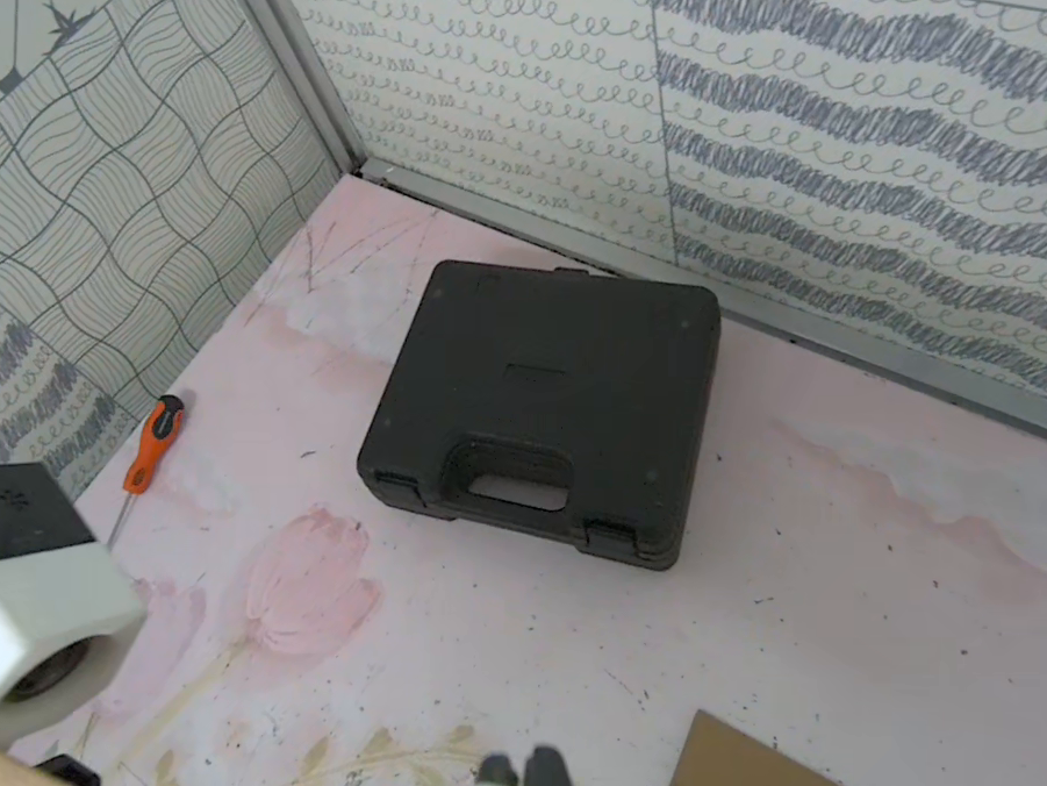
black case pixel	column 540, row 407
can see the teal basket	no
